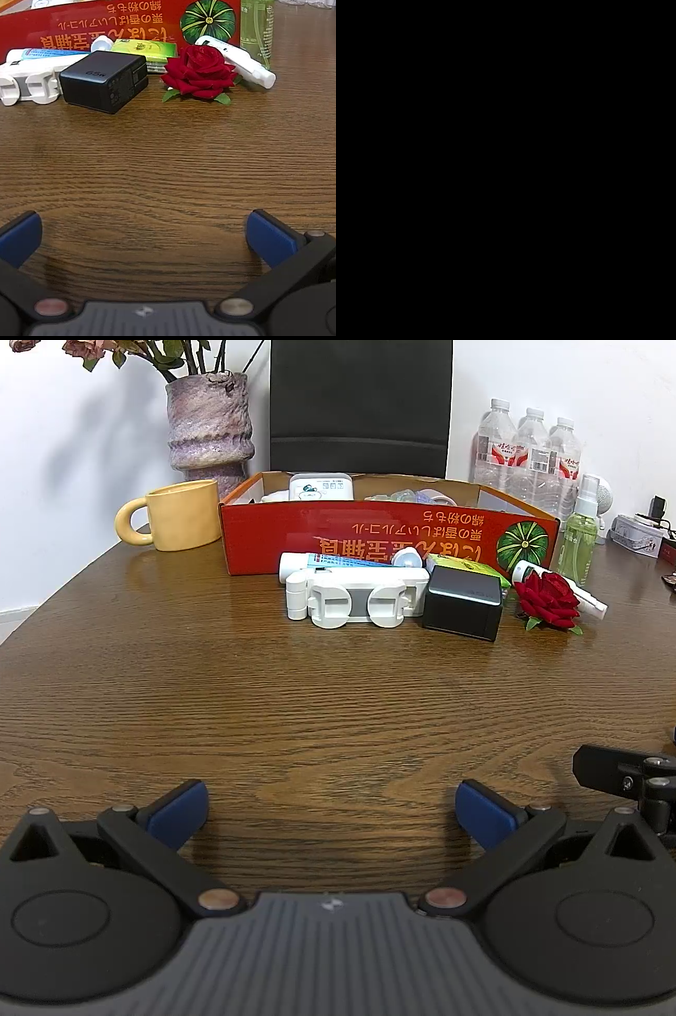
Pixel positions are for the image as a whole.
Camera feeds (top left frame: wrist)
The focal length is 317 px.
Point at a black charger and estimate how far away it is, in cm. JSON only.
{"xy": [103, 82], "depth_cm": 23.7}
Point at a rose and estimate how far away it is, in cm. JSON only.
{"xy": [198, 74], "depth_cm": 25.0}
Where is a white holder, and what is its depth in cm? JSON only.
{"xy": [23, 84], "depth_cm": 27.8}
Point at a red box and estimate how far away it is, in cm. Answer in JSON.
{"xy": [111, 21], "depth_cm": 32.3}
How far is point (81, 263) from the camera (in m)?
0.146
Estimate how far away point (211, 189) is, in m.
0.178
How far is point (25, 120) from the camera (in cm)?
25.9
